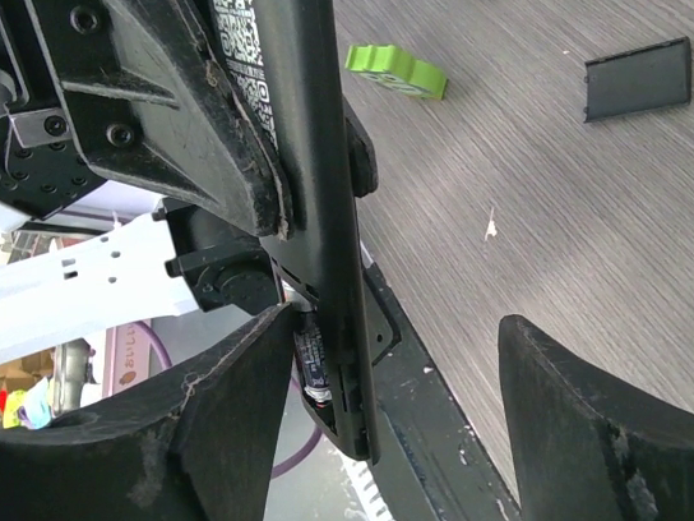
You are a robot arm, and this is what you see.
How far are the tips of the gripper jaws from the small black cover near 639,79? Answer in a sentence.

Distance is 25.7 cm.

